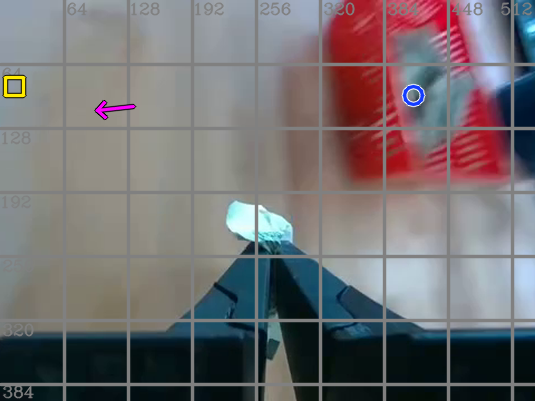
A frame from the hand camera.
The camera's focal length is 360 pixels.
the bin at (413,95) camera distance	0.25 m
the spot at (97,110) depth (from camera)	0.16 m
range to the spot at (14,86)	0.15 m
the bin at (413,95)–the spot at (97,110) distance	0.20 m
